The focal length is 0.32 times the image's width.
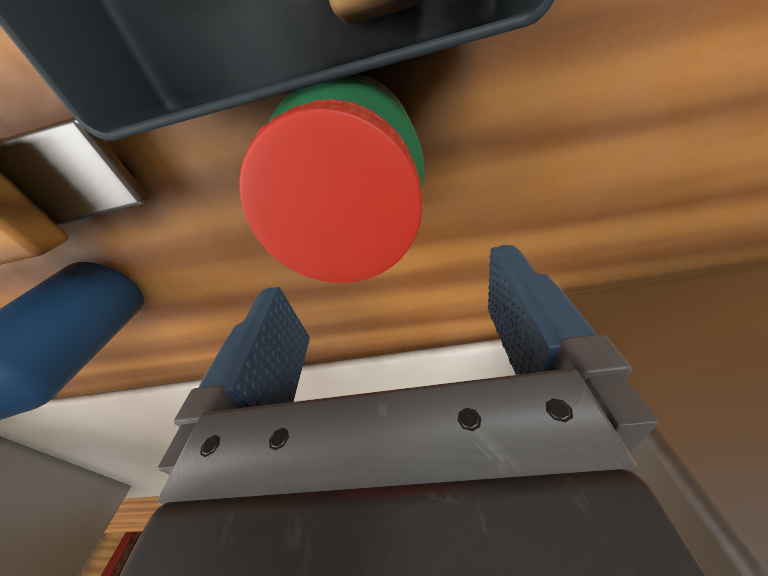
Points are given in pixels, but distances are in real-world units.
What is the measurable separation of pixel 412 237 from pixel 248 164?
53mm

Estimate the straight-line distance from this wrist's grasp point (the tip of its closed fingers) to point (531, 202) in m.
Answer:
0.12

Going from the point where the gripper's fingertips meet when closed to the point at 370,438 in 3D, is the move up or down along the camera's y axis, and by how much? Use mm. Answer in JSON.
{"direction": "down", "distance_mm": 27}

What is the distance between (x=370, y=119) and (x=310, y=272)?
0.176 feet

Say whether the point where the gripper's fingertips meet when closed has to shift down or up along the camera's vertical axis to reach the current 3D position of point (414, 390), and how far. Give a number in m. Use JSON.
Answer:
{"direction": "down", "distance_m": 0.019}

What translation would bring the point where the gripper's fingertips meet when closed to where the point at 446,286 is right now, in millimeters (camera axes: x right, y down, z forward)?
(49, -6, 92)

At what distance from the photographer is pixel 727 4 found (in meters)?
0.12

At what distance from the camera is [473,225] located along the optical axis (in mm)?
188

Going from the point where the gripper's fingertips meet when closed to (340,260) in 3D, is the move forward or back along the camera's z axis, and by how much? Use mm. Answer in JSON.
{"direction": "back", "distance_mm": 35}

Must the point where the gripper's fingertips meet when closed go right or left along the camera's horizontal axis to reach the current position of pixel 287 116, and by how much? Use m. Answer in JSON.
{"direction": "left", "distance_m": 0.026}

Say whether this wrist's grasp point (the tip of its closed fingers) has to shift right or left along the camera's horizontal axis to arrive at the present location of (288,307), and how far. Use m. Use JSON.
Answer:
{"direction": "left", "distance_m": 0.048}

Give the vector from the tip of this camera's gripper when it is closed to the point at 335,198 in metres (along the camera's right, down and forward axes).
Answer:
(-0.017, -0.032, -0.049)

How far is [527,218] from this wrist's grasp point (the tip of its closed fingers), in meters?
0.12

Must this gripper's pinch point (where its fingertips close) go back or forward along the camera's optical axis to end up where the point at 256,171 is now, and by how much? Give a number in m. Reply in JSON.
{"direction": "back", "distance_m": 0.054}

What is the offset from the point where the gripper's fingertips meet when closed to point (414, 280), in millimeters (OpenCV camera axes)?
(23, -11, 87)

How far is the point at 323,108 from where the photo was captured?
0.07 m

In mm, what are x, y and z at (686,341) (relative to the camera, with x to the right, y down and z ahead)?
(189, 33, 170)

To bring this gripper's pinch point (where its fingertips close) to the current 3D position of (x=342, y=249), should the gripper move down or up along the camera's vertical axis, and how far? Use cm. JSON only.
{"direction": "up", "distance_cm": 1.8}

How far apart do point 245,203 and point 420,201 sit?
2.11 inches

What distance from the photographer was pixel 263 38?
0.12 meters
